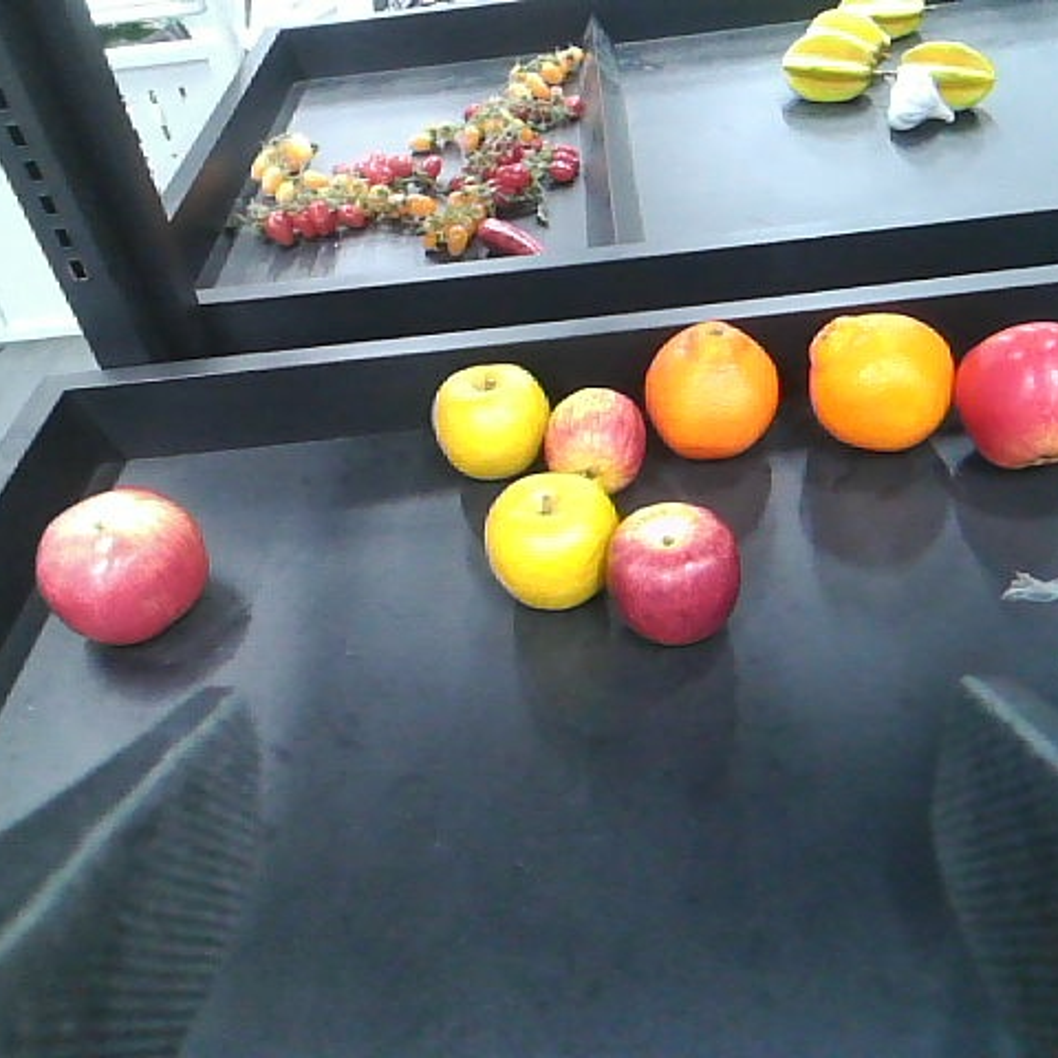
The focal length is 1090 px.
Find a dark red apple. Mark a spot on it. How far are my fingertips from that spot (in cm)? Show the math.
Where the fingertips would meet: pixel (604, 752), depth ~ 12.0 cm
Dark red apple: pixel (122, 560), depth ~ 62.6 cm
Forward = object depth - fingertip depth = 62.6 - 12.0 = 50.6 cm
Right of the fingertips ~ -27.4 cm
Down from the fingertips ~ 1.6 cm
Total distance = sqrt(forward**2 + right**2 + down**2) = sqrt(50.6**2 + (-27.4)**2 + 1.6**2) = 57.6 cm
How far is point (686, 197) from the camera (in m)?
1.066
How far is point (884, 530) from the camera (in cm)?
68.3
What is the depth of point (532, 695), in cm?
60.6
